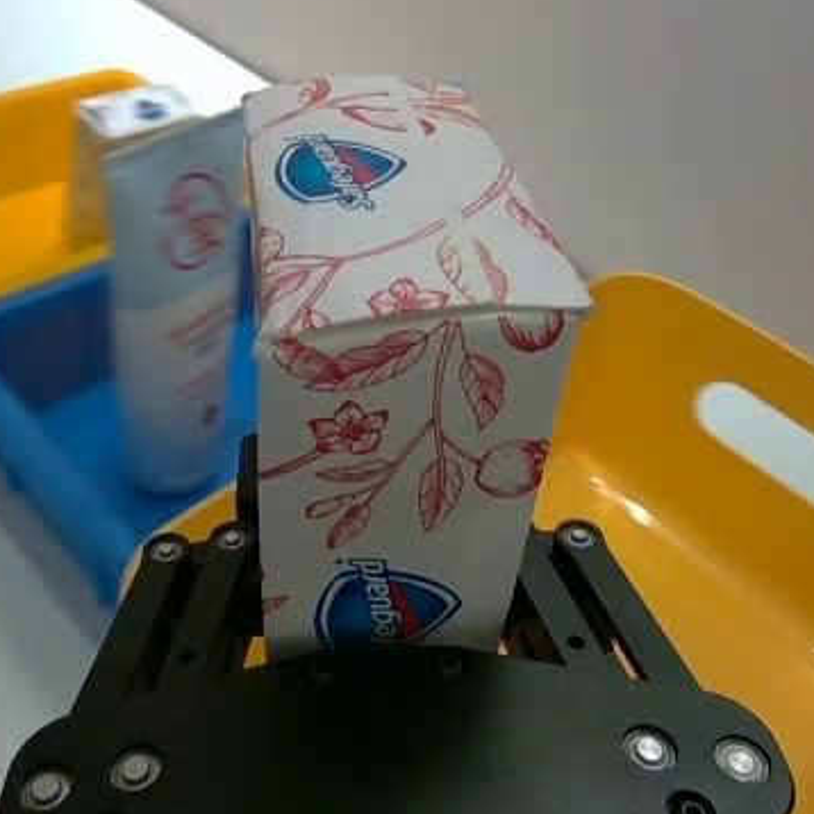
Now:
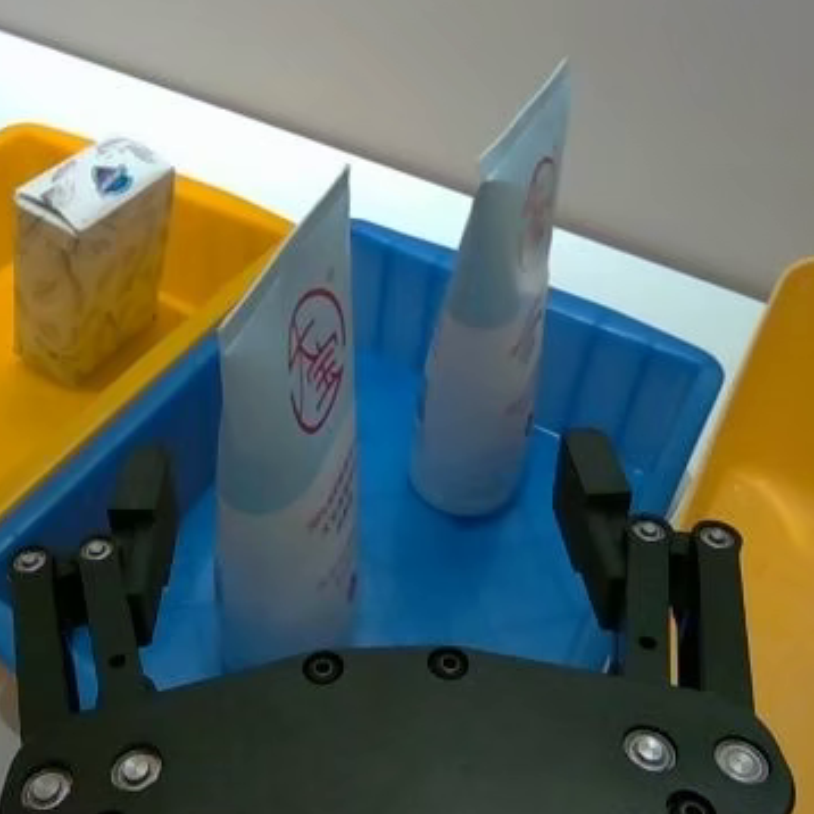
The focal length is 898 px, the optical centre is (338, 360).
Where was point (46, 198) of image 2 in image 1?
[97, 111]
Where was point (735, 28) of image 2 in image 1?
[673, 105]
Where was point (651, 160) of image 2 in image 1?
[605, 206]
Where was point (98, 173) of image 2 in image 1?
[142, 104]
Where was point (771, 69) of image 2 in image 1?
[697, 144]
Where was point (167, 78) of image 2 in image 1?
[263, 70]
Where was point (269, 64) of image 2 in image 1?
[338, 73]
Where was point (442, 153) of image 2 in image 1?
hidden
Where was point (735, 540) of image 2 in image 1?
on the gripper
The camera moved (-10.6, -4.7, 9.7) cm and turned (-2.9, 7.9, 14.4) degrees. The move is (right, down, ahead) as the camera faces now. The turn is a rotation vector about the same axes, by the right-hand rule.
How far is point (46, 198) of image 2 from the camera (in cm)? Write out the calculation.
Same point in image 1: (97, 111)
Lens distortion: small
Without the rotation = (97, 111) rotated by (2.9, -7.9, -14.4) degrees = (-111, 136)
Parallax in x = -111 - 46 = -157 px
Pixels from centre = -111 - 338 = -449 px
Depth = (focal length · move right - pixels from centre · move ahead) / parallax = (898 · (-10.6) - (-449) · 9.7) / (-157) = (-9518.8 - (-4355.3)) / (-157) = -5163.5 / (-157) = 32.9 cm
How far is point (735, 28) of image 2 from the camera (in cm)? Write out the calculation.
Same point in image 1: (673, 105)
Lens distortion: small
Without the rotation = (673, 105) rotated by (2.9, -7.9, -14.4) degrees = (467, 6)
Parallax in x = 467 - 735 = -268 px
Pixels from centre = 467 - 338 = 129 px
Depth = (focal length · move right - pixels from centre · move ahead) / parallax = (898 · (-10.6) - 129 · 9.7) / (-268) = (-9518.8 - 1251.3) / (-268) = -10770.1 / (-268) = 40.2 cm
